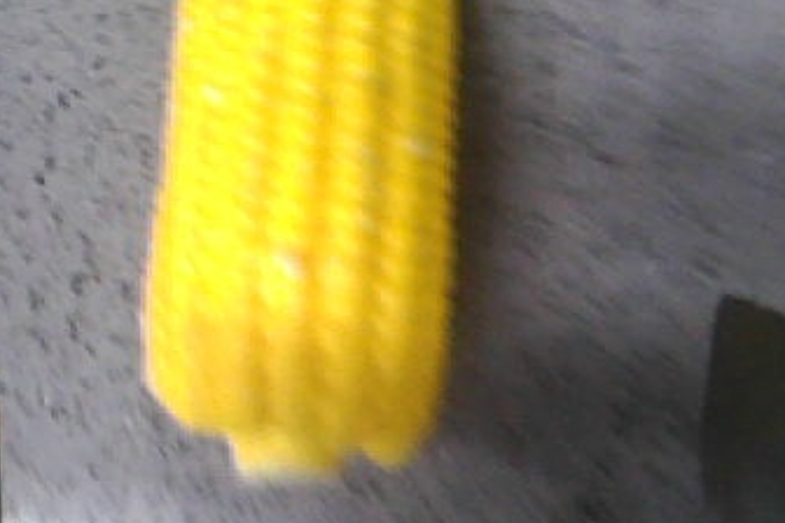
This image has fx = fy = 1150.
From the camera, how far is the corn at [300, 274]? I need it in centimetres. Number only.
17.2

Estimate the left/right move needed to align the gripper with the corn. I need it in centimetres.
left: 0.9

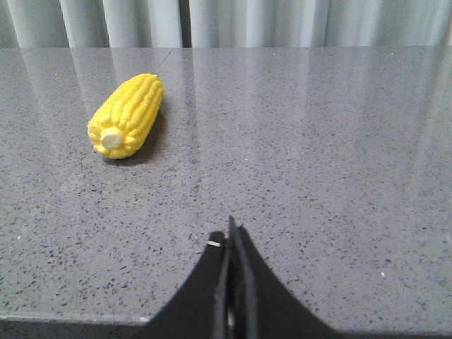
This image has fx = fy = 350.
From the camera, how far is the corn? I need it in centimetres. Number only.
29.0

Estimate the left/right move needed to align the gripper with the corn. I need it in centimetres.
left: 9.0

